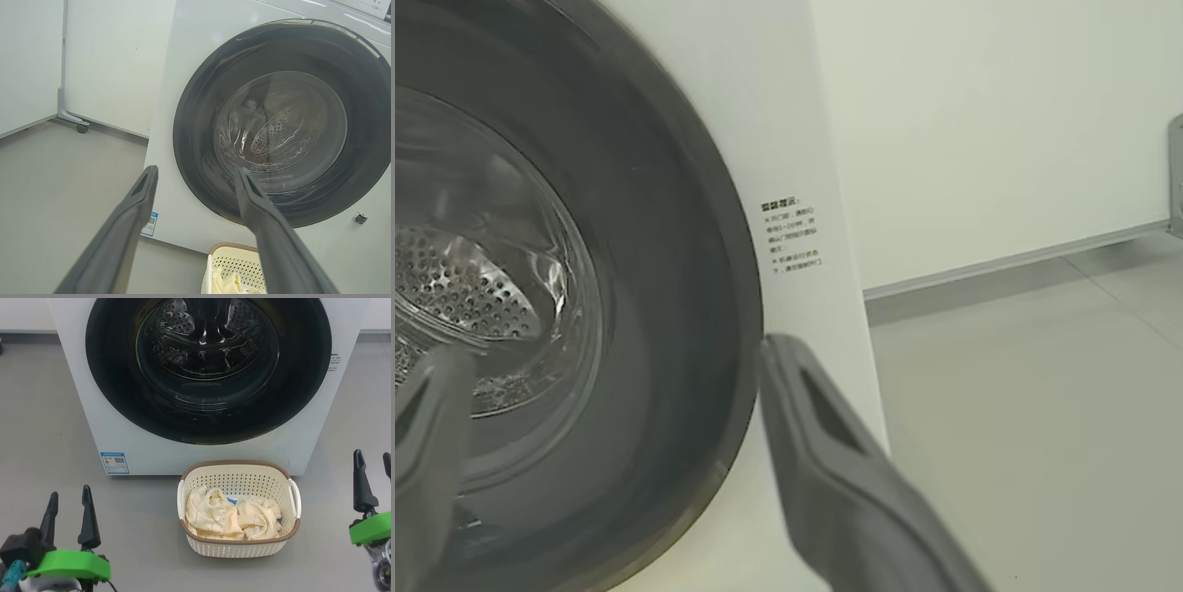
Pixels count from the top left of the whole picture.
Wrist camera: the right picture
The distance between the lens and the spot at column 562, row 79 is 35 centimetres.
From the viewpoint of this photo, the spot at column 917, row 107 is 109 centimetres away.
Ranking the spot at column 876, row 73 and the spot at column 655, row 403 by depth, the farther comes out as the spot at column 876, row 73.
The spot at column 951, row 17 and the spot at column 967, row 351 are 47 centimetres apart.
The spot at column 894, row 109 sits 109 centimetres from the camera.
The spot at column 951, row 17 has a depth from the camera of 105 centimetres.
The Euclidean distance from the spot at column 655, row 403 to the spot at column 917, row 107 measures 77 centimetres.
